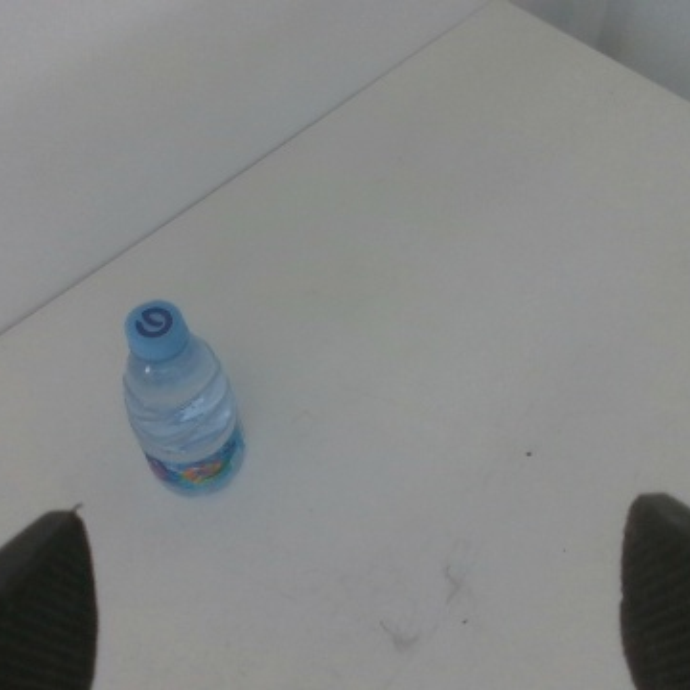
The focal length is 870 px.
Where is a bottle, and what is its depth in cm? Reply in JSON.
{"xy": [177, 386], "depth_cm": 47.7}
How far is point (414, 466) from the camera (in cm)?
58.9
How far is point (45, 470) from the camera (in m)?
0.607
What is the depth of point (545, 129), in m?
0.761
